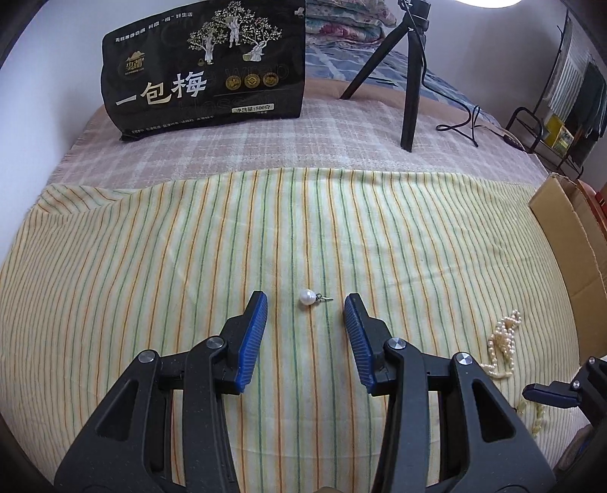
Q1. Camera-to-pixel (216, 84) range?
a: 62 mm b: 191 mm c: 109 mm
A1. b

Q2. closer one? pixel (280, 101) / pixel (368, 208)
a: pixel (368, 208) b: pixel (280, 101)
A2. a

Q3. Of pixel (479, 296) and pixel (119, 183), which has the smaller depth?
a: pixel (119, 183) b: pixel (479, 296)
A3. b

